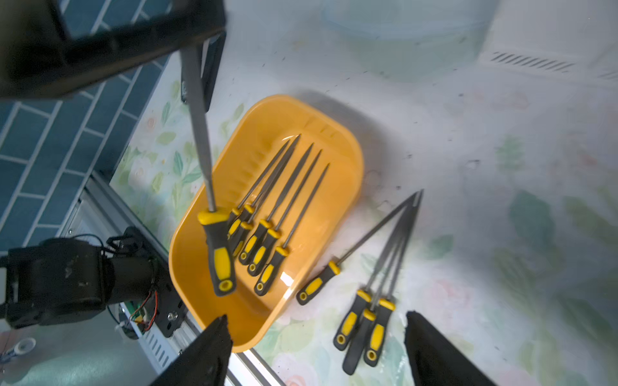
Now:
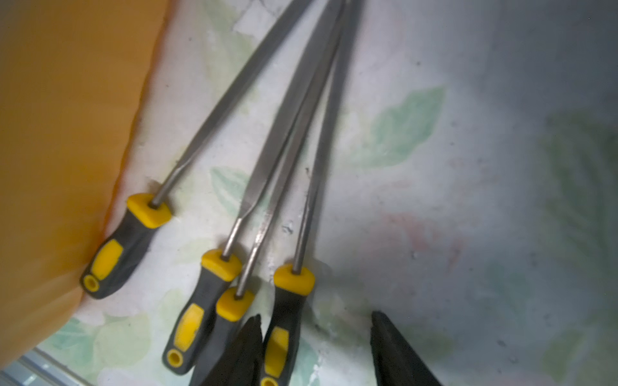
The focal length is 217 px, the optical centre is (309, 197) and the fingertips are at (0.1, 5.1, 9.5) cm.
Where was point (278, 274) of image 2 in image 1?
[381, 300]
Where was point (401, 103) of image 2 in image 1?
[438, 238]
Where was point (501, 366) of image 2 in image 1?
[499, 361]
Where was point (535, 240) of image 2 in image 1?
[499, 295]
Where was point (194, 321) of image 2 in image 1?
[352, 320]
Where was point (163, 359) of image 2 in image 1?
[334, 340]
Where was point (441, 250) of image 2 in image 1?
[460, 296]
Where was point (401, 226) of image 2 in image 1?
[441, 284]
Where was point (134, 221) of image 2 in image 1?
[330, 271]
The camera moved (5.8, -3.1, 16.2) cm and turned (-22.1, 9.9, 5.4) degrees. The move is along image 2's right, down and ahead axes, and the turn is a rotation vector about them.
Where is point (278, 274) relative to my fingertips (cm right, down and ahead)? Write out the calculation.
Same point in image 1: (381, 300)
Lens distortion: small, but non-square pixels can throw off triangulation
Depth ~ 9.2 cm
Right of the camera ~ -1.3 cm
Down from the camera ~ 3.0 cm
From the fingertips = (right, down, depth) - fingertips = (-1.3, 3.0, 9.2) - (0.1, 5.1, 9.5) = (-1.4, -2.1, -0.3) cm
Would closing now pinch that exact spot? no
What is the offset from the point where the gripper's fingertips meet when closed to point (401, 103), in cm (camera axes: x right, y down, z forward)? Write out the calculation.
Same point in image 1: (438, 238)
Lens distortion: small, but non-square pixels can throw off triangulation
Depth ~ 7.7 cm
Right of the camera ~ 3.3 cm
Down from the camera ~ -3.1 cm
From the fingertips = (right, down, depth) - fingertips = (3.3, -3.1, 7.7) - (0.1, 5.1, 9.5) = (3.2, -8.2, -1.8) cm
Would closing now pinch that exact spot? no
